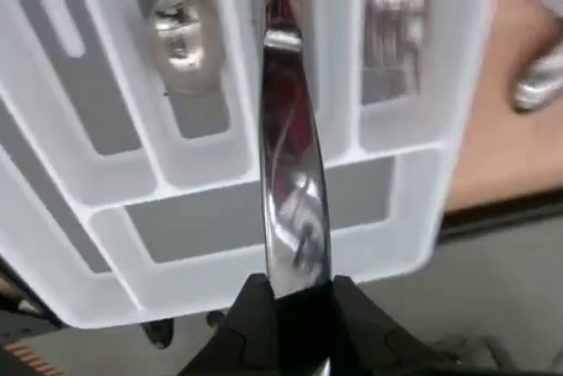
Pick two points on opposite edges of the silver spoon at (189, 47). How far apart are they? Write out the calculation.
Real size ≈ 4.0 cm
Edges: (150, 47), (223, 47)
Size in pixels = 223 - 150 = 73 px
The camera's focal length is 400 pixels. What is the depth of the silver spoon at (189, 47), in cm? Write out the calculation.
Depth = focal length × real size / size in pixels = 400 × 4.0 / 73 = 21.9 cm
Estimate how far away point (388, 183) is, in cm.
31.1
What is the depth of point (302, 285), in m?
0.097
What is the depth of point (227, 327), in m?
0.074
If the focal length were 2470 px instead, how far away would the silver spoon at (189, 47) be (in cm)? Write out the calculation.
Depth = focal length × real size / size in pixels = 2470 × 4.0 / 73 = 135.3 cm
